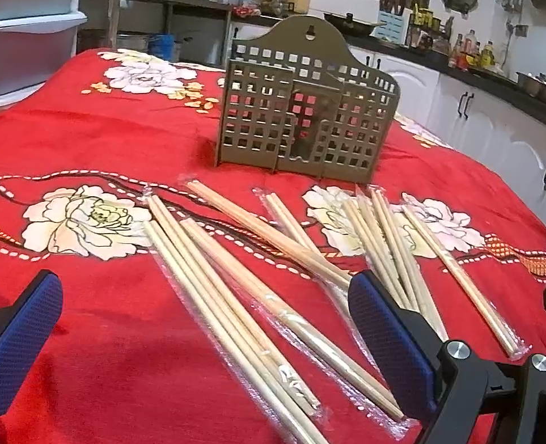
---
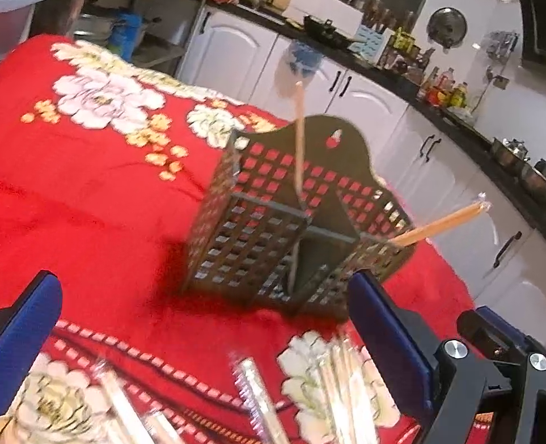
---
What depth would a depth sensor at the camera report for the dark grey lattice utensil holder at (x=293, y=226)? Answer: roughly 25.4cm
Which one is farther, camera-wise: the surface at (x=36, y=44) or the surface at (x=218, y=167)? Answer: the surface at (x=36, y=44)
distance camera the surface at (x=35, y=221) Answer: roughly 23.9cm
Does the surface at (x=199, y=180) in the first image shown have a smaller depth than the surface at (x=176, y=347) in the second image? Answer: no
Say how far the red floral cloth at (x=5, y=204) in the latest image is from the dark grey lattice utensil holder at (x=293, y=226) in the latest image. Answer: roughly 23.8cm
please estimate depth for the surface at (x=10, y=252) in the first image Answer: roughly 17.2cm
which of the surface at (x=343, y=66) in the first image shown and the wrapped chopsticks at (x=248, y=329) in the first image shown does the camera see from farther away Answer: the surface at (x=343, y=66) in the first image shown
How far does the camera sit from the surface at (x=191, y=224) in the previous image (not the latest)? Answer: roughly 24.6cm
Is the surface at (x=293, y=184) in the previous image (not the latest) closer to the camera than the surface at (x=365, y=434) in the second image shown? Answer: no
